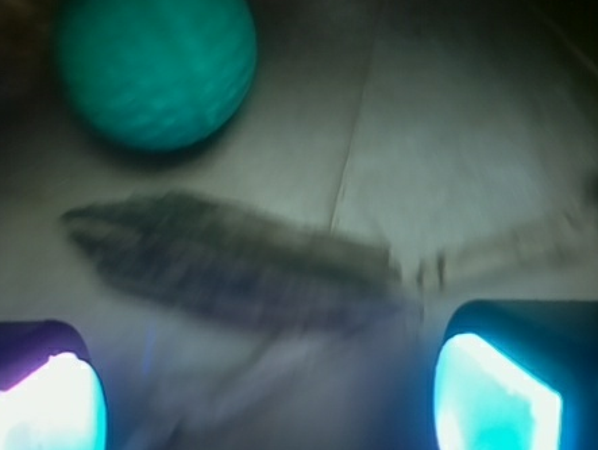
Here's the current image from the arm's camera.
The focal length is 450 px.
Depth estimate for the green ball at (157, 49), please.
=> 70 mm
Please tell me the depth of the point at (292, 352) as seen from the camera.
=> 91 mm
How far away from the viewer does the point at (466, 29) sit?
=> 105 mm
